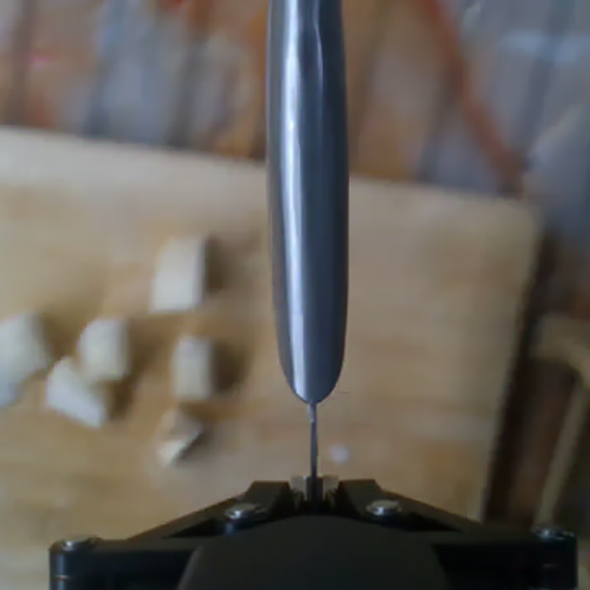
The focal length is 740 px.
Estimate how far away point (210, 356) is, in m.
0.35
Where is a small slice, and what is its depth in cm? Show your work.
Position in the image: (77, 400)
Edges: (49, 374), (104, 423)
Span in the image = sqrt((104 - 49)**2 + (423 - 374)**2) = 74 px
Actual span ~ 3.5 cm
Depth = focal length * actual span / span in the image = 740 * 3.5 / 74 = 35.0 cm
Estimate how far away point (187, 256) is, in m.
0.33
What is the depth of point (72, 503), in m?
0.37
